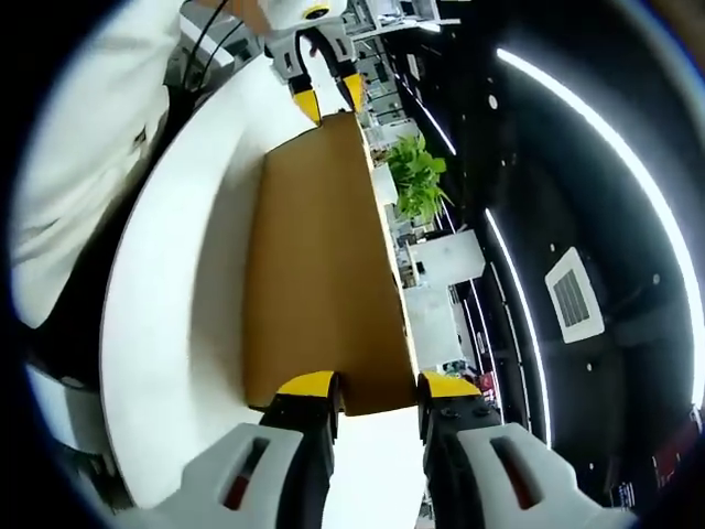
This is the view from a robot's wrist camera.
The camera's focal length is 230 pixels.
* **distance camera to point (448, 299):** 127.2 centimeters
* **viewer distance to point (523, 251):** 311.6 centimeters
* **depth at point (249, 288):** 17.4 centimeters
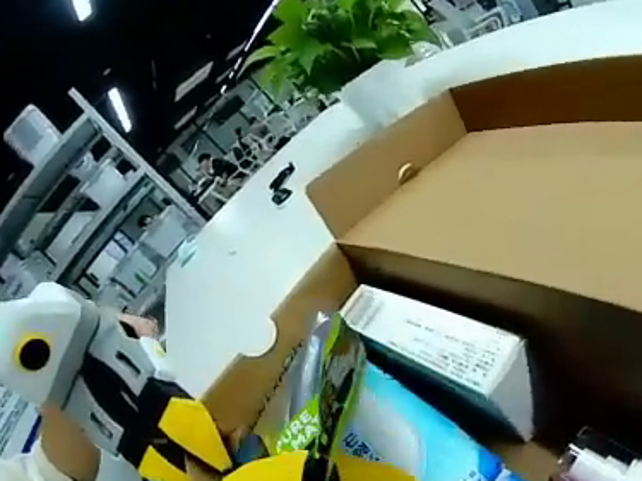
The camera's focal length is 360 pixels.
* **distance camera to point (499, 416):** 11.8 centimeters
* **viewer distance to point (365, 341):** 18.0 centimeters
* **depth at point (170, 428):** 15.5 centimeters
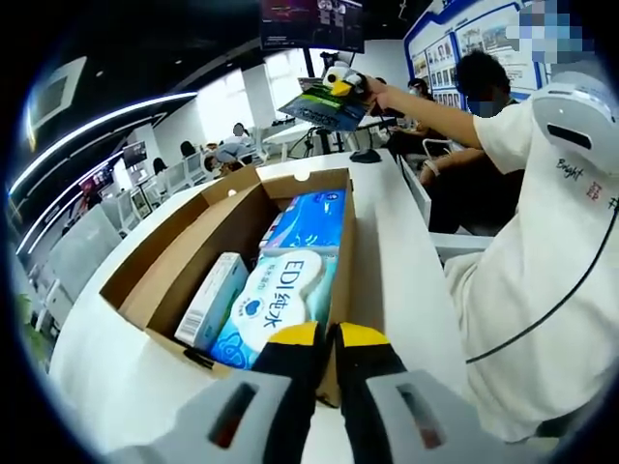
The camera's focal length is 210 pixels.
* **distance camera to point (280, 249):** 22.5 centimeters
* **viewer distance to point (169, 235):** 28.3 centimeters
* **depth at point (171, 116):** 393.4 centimeters
